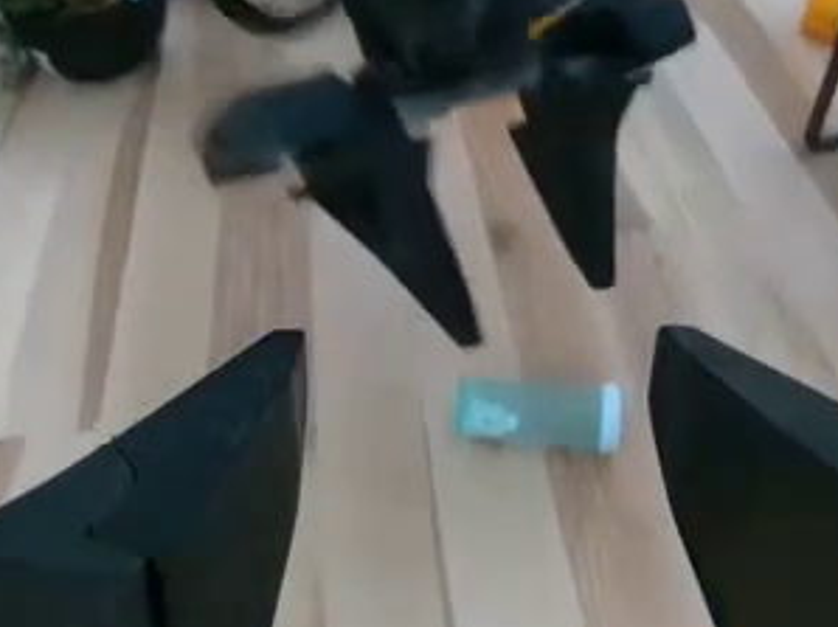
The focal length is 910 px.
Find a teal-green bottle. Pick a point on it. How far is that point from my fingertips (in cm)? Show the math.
Where the fingertips would meet: at (486, 368), depth ≈ 10.9 cm
Teal-green bottle: at (541, 414), depth ≈ 35.5 cm
Forward = object depth − fingertip depth = 35.5 − 10.9 = 24.6 cm
Right of the fingertips ≈ 4.6 cm
Down from the fingertips ≈ 6.0 cm
Straight-line distance = √(forward² + right² + down²) = √(24.6² + 4.6² + 6.0²) = 25.7 cm
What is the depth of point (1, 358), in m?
0.404
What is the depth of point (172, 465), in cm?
7.1
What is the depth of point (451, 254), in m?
0.290
